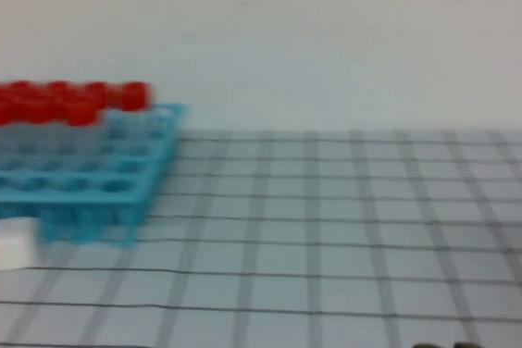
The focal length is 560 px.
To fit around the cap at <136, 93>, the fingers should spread 23 mm.
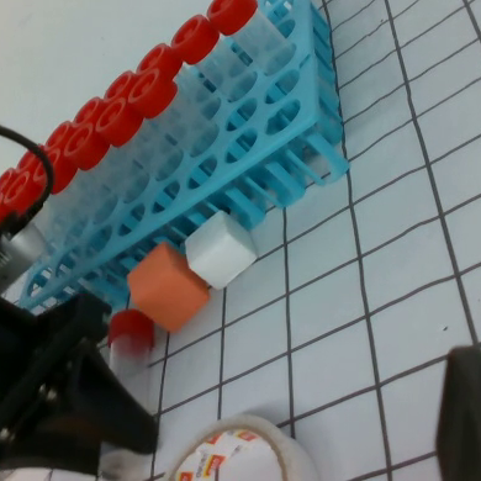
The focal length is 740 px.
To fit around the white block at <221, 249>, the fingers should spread 37 mm.
